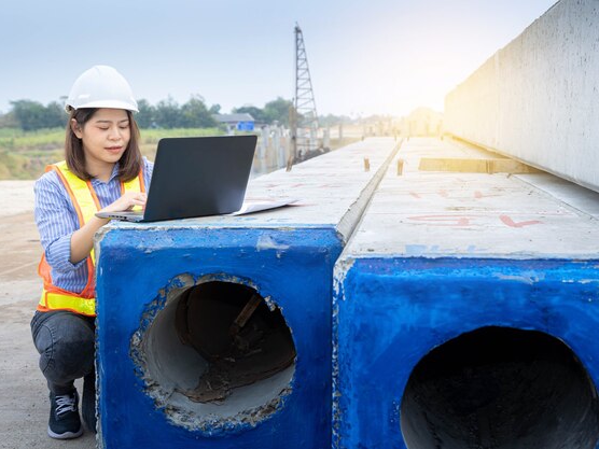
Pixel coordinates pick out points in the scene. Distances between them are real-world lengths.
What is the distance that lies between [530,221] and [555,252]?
79 cm

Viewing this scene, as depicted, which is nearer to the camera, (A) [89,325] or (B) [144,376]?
(B) [144,376]

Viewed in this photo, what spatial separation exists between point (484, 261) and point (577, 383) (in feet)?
2.90

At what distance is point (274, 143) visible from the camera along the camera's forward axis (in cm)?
3089

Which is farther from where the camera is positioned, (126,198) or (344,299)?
(126,198)

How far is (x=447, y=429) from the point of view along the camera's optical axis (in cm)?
315

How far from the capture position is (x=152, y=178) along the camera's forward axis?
9.12 ft

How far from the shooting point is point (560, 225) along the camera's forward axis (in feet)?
9.79

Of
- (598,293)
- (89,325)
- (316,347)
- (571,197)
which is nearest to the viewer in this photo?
(598,293)

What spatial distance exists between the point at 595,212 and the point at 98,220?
229 cm

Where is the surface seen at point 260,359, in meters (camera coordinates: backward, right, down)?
(-3.75, -0.20, 0.68)

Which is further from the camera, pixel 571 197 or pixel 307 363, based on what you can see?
pixel 571 197

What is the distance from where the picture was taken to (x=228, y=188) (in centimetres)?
309

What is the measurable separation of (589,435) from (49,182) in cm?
249

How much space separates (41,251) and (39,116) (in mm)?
70208

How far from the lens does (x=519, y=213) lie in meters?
3.37

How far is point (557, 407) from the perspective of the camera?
2.93 m

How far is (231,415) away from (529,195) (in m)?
2.34

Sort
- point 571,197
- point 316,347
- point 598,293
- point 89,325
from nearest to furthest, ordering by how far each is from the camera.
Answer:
1. point 598,293
2. point 316,347
3. point 89,325
4. point 571,197

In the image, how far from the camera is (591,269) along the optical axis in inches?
88.3

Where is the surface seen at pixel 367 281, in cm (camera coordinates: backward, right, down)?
(-226, 21, 17)

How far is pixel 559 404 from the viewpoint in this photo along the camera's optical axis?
2929 millimetres

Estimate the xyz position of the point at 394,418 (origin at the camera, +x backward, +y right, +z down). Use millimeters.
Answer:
(-2307, 294, 598)
